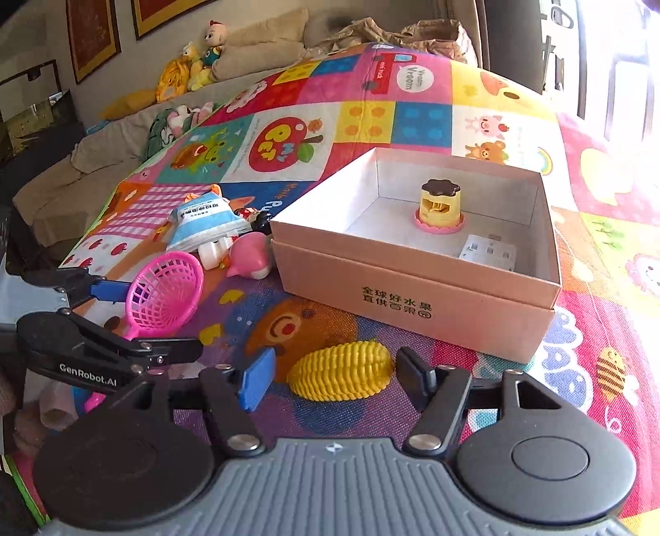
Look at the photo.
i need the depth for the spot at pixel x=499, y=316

Maybe 6.5 in.

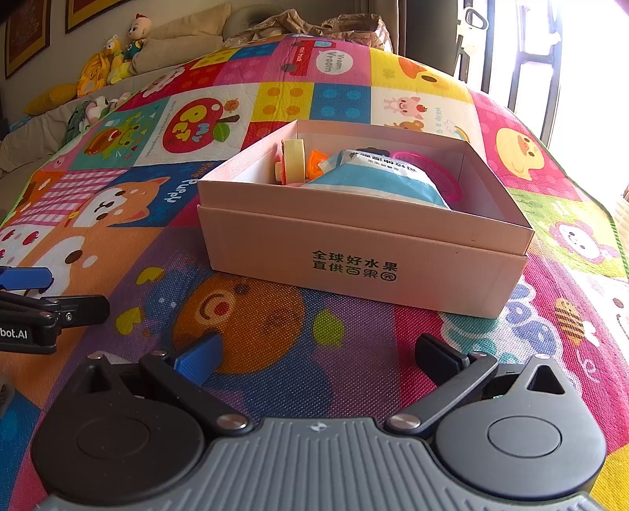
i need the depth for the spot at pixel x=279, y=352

Maybe 6.0 in.

